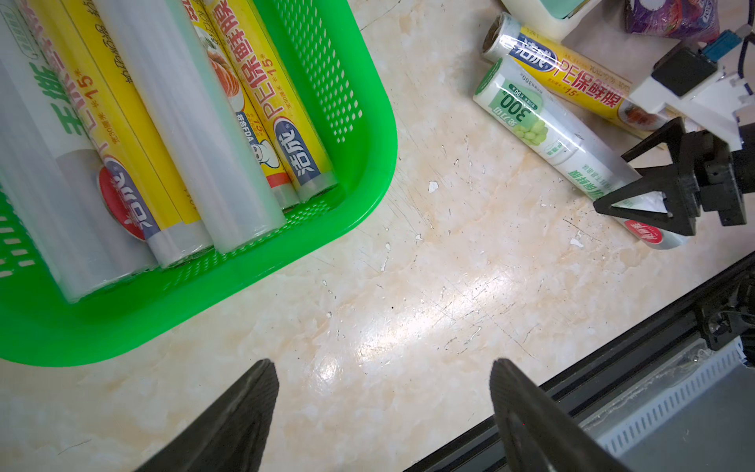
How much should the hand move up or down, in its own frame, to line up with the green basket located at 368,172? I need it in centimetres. 3.6 cm up.
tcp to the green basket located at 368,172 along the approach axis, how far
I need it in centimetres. 12.1 cm.
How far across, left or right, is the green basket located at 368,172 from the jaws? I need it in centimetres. 0.9 cm to the left.
